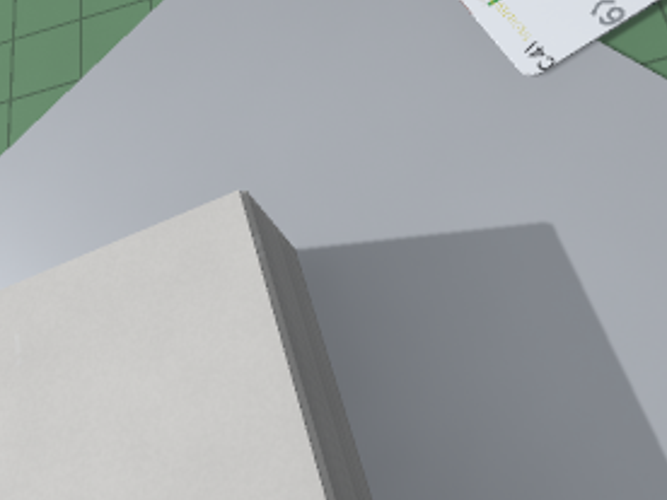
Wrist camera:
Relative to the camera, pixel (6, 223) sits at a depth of 7.9 inches.
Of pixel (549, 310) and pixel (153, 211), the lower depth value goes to pixel (549, 310).
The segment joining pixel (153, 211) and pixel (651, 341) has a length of 4.0 inches.
